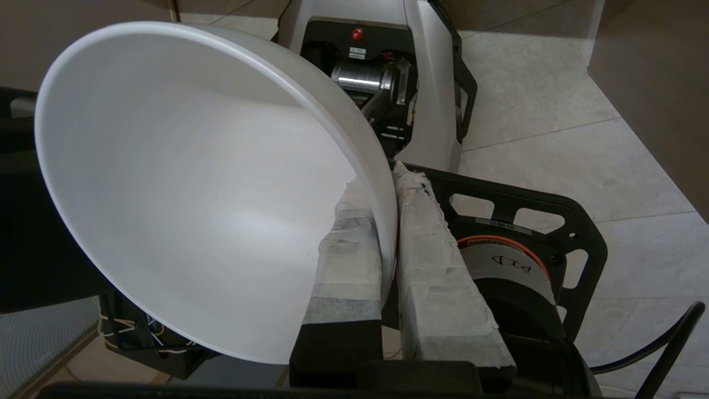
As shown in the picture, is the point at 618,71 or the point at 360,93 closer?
the point at 618,71

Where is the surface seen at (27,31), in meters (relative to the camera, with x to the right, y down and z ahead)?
(-0.784, -0.410, 0.846)

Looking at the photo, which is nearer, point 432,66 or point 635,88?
point 635,88

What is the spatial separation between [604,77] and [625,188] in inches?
18.65

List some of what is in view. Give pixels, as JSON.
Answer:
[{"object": "smooth white dish", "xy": [183, 188]}]

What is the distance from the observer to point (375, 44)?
85.6 cm

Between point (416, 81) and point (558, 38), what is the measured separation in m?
0.400

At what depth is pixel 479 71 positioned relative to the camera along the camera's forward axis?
1.027 metres

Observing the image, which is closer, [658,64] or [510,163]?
[658,64]

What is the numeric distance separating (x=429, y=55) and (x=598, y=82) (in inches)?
15.57

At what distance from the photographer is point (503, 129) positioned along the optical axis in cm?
109.6

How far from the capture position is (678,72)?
44.8 centimetres

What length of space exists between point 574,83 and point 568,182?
1.020 feet

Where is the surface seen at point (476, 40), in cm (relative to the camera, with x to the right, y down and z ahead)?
(33.6, -45.2, 98.9)

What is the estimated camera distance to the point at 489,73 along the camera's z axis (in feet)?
3.356

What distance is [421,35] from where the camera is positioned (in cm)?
80.8

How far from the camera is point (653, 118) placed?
0.504m

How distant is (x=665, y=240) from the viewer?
3.674 ft
